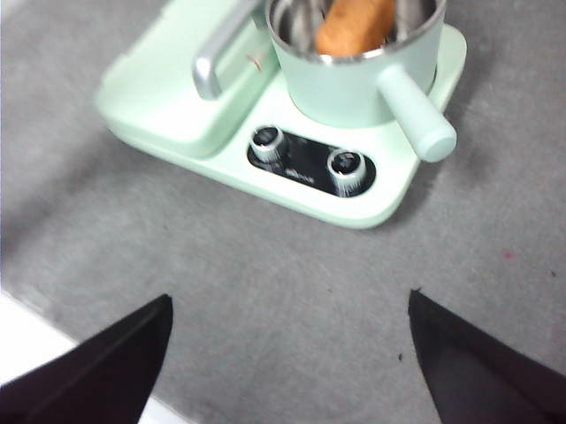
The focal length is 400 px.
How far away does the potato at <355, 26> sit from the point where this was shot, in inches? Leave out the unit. 13.5
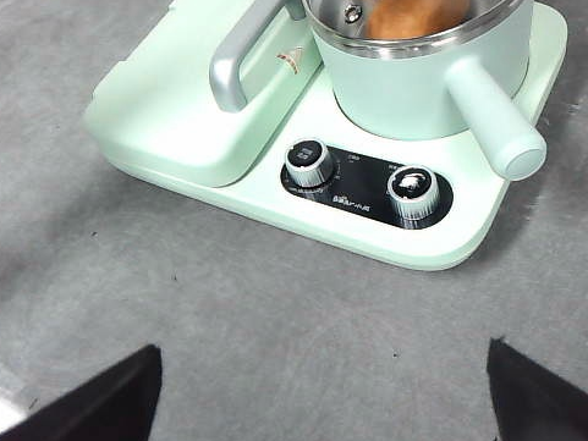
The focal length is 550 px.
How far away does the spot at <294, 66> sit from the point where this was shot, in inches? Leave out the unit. 18.0
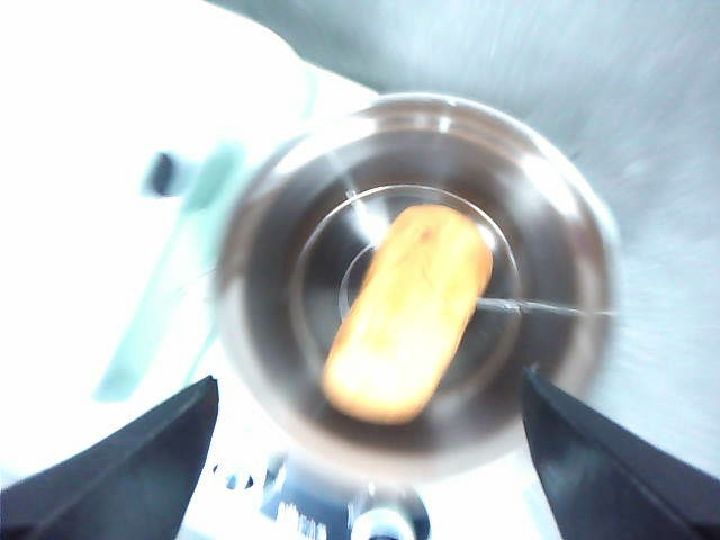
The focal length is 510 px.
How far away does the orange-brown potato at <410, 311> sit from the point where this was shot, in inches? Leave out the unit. 7.7
